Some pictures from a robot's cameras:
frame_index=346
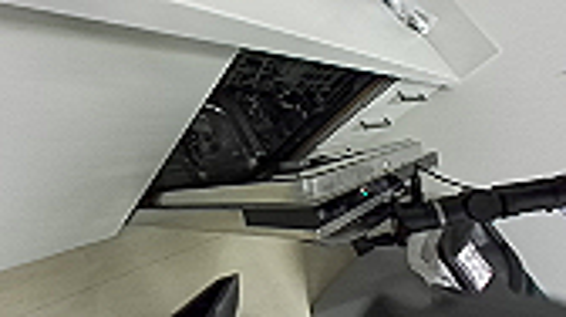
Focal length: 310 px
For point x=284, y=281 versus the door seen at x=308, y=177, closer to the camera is the door seen at x=308, y=177.
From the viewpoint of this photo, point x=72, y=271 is ninety centimetres away.
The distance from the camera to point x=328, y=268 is one hundred fifty-four centimetres.
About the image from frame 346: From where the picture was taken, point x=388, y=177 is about sixty-three centimetres away.
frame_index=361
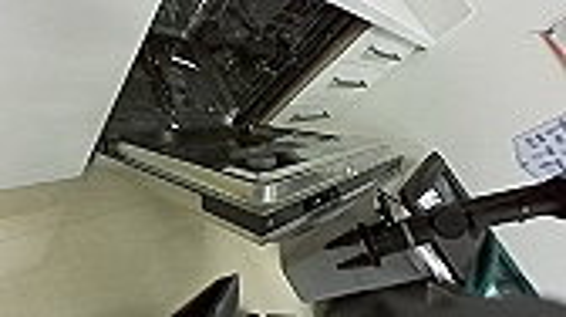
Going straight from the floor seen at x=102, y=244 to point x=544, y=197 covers one hundred twelve centimetres.
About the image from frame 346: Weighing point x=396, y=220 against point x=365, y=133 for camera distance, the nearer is point x=396, y=220.
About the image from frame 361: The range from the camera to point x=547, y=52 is one hundred nine centimetres.
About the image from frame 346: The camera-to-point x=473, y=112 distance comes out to one hundred twenty-nine centimetres.
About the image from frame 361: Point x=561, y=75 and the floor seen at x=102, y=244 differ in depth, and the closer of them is the floor seen at x=102, y=244.
